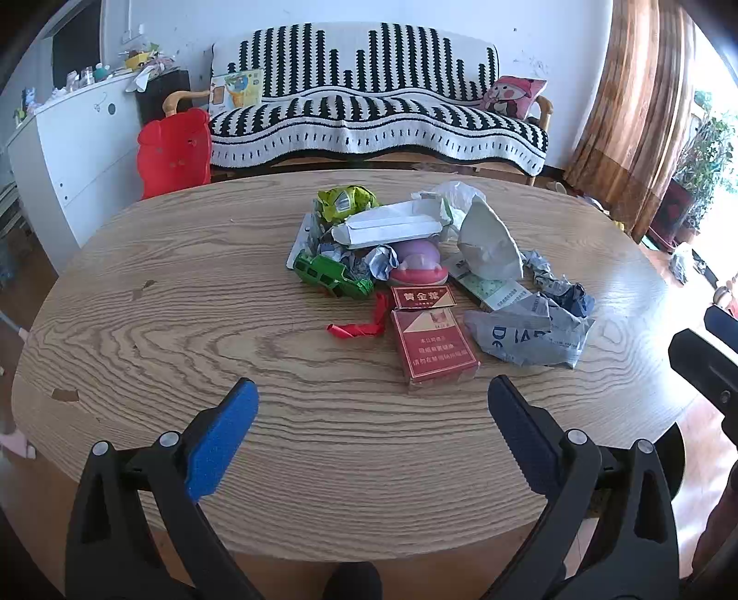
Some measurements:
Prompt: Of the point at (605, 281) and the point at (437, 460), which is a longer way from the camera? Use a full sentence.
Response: Ranking the point at (605, 281) and the point at (437, 460) by depth, the farther comes out as the point at (605, 281).

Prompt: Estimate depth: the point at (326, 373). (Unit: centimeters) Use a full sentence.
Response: The z-distance from the camera to the point at (326, 373) is 21.9 cm.

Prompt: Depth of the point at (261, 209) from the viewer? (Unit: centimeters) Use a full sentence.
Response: From the lens, the point at (261, 209) is about 38.7 cm away.

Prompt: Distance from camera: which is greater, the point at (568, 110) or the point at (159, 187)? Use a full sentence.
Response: Of the point at (568, 110) and the point at (159, 187), the one farther from the camera is the point at (568, 110).

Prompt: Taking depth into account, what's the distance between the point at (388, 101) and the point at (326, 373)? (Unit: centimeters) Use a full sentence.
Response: In the real scene, the point at (388, 101) and the point at (326, 373) are separated by 110.4 cm, point to point.

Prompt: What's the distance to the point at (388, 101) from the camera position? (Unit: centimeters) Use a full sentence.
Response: The estimated depth of the point at (388, 101) from the camera is 92.5 cm.

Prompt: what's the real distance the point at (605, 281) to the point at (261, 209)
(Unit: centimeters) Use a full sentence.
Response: The straight-line distance between the point at (605, 281) and the point at (261, 209) is 53.1 cm.

